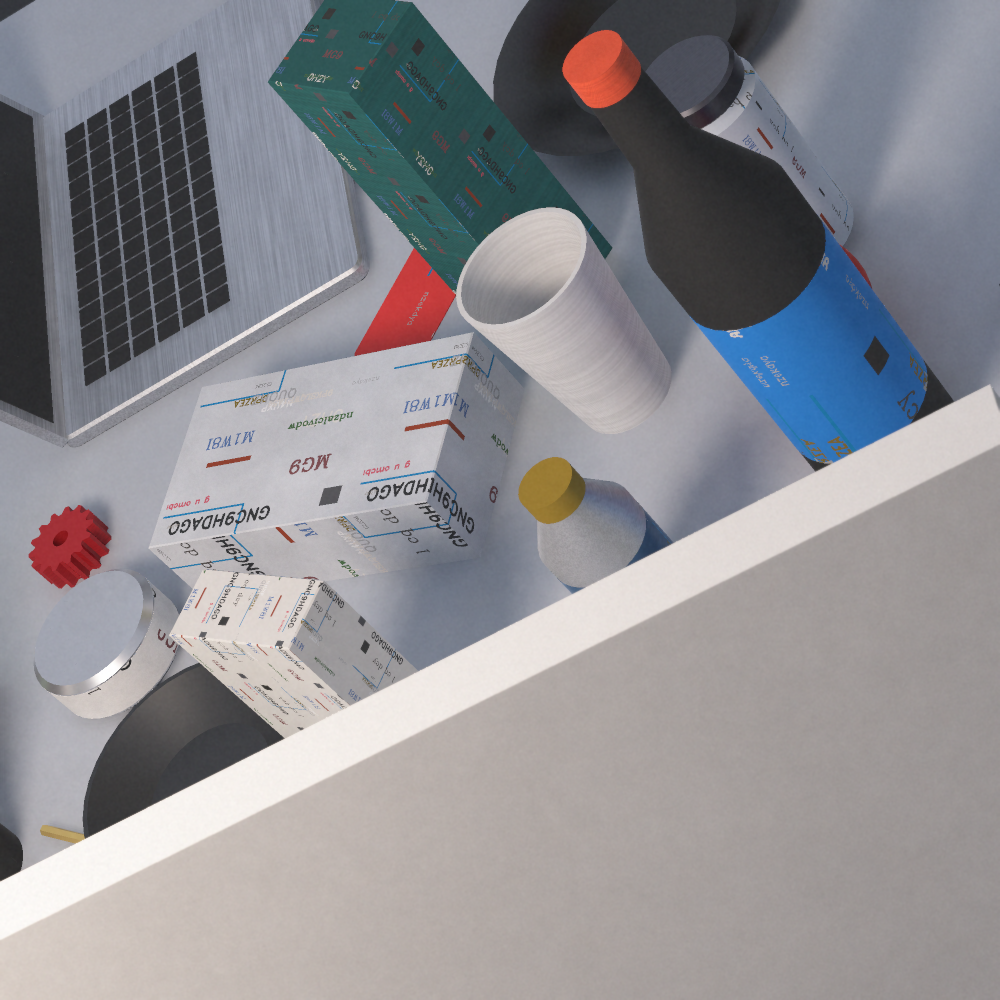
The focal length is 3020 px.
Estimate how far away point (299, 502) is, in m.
1.653
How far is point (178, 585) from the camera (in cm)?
176.0
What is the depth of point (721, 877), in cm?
85.4
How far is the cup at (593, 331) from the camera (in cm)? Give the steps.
Actual span ≈ 12.8 cm
Edges: (486, 238), (666, 394)
Apparent span = √((666 − 486)² + (394 − 238)²) = 238 px
Distance = focal length × actual span ÷ apparent span = 3020 × 12.8 ÷ 238 = 162.4 cm
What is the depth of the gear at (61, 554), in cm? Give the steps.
Actual span ≈ 4.8 cm
Edges: (42, 574), (98, 518)
Apparent span = √((98 − 42)² + (574 − 518)²) = 79 px
Distance = focal length × actual span ÷ apparent span = 3020 × 4.8 ÷ 79 = 183.5 cm
